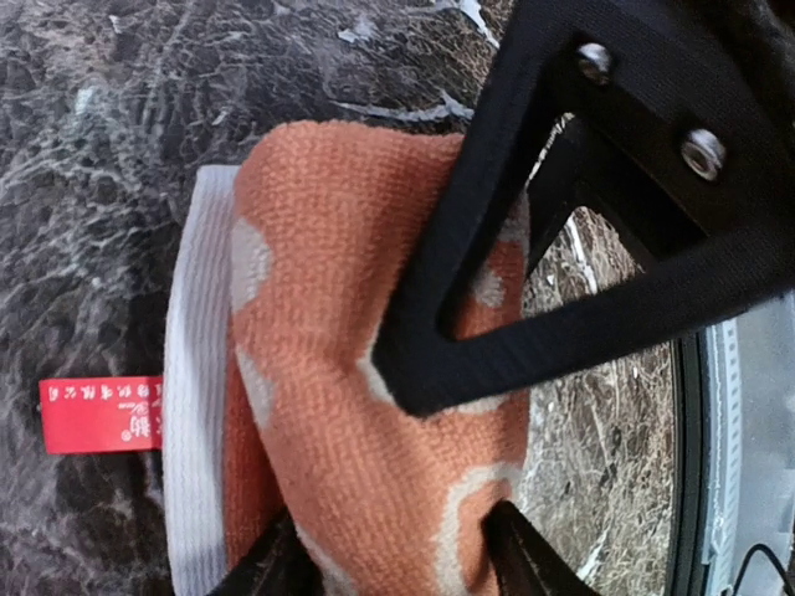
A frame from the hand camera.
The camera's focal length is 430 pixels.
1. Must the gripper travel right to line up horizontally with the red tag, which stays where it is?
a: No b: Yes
a
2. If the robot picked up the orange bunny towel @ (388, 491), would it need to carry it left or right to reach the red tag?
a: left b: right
a
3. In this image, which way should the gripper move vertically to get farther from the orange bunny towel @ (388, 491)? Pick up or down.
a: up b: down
b
